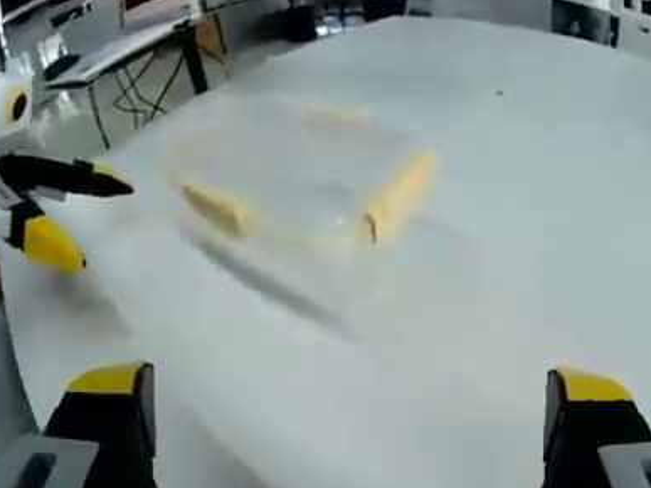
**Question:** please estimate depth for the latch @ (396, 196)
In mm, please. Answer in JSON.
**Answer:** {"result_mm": 171}

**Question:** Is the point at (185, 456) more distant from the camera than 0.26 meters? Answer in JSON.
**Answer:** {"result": false}

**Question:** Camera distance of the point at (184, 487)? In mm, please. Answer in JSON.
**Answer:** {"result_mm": 146}

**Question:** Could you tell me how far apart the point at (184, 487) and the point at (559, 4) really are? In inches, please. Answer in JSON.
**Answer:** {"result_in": 105.0}

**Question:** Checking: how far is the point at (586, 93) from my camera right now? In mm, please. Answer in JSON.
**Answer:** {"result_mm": 398}

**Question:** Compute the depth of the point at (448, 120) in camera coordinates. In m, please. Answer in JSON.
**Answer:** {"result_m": 0.378}

